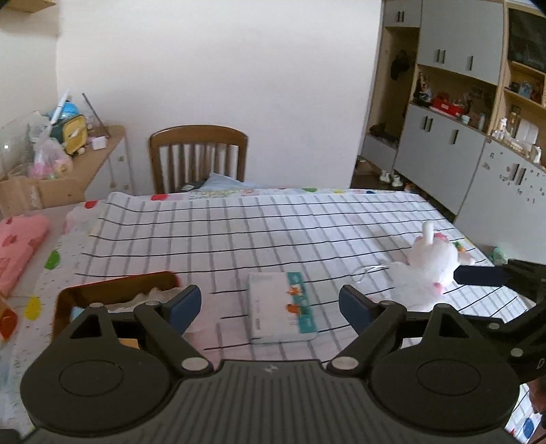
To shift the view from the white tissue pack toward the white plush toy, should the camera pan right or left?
right

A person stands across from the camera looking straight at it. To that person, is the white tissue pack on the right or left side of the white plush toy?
right

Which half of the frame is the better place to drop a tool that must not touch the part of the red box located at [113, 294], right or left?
right

